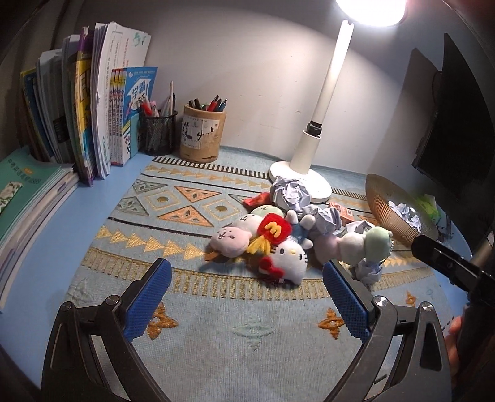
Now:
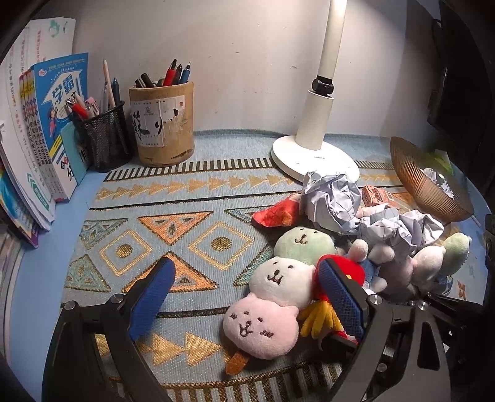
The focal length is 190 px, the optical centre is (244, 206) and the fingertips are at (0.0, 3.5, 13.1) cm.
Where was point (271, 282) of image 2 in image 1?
[241, 220]
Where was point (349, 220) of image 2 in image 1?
[294, 203]
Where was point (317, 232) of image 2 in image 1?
[274, 206]
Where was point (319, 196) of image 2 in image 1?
[279, 188]
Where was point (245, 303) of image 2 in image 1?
[226, 226]
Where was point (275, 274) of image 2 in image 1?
[244, 217]
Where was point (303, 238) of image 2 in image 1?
[265, 207]
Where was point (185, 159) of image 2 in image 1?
[210, 161]
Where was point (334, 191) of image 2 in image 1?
[289, 187]
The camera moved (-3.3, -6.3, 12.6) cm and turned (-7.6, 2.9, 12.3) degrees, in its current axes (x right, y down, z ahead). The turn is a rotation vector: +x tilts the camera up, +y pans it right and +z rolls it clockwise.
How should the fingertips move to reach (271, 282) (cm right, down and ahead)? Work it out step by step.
Same point in image 1: (241, 220)
Lens distortion: small
Without the rotation = (241, 220) rotated by (7.6, -2.9, -12.3) degrees = (232, 196)
Disparity in y = 196 - 282 = -86 px
Pixels from centre = 196 - 206 = -10 px
Depth = (focal length * move down - pixels from centre * move ahead) / disparity = (190 * (-6.3) - (-10) * 12.6) / (-86) = (-1197 - (-126)) / (-86) = -1071 / (-86) = 12.5 cm
Right of the camera ≈ 1.9 cm
Down from the camera ≈ 5.3 cm
Offset = (right, down, depth) - fingertips = (1.9, 5.3, 12.5) - (0.0, 3.5, 13.1) = (1.9, 1.8, -0.6) cm
Would the fingertips close on that exact spot? maybe
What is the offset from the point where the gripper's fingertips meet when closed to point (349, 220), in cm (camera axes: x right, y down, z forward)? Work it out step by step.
Same point in image 1: (294, 203)
Lens distortion: too large to triangulate
Depth ≈ 13.8 cm
Right of the camera ≈ 8.5 cm
Down from the camera ≈ 1.1 cm
Offset = (right, down, depth) - fingertips = (8.5, 1.1, 13.8) - (0.0, 3.5, 13.1) = (8.5, -2.4, 0.7) cm
Would the fingertips close on that exact spot? no
